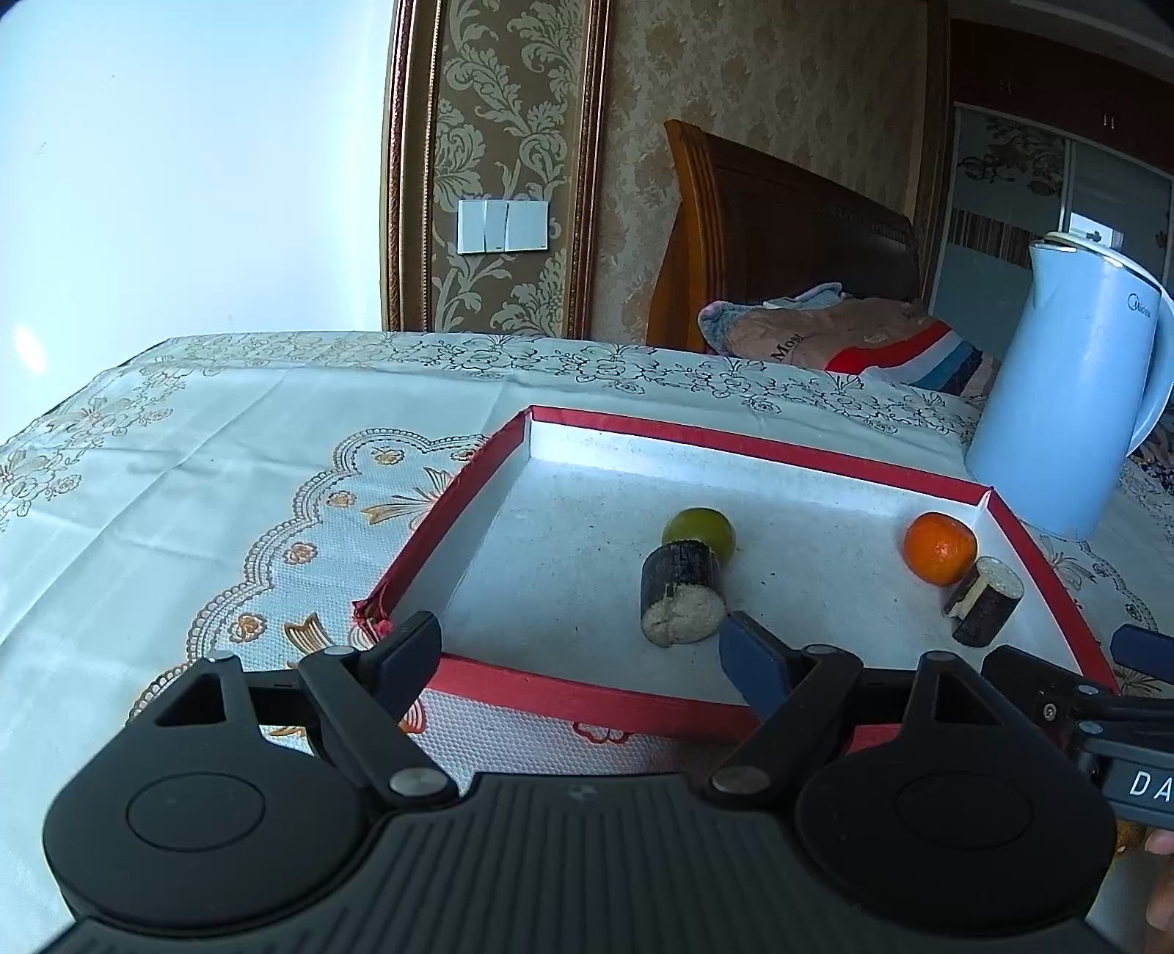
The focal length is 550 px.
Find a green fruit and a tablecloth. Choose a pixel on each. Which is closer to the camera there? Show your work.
Green fruit: pixel (701, 533), depth ≈ 23.8 cm
Tablecloth: pixel (221, 470), depth ≈ 29.7 cm
Compare the depths: 23.8 < 29.7
Answer: green fruit
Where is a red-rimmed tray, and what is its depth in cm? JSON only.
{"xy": [558, 690], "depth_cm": 16.3}
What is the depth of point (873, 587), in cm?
25.1
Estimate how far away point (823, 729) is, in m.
0.070
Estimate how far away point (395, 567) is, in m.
0.193
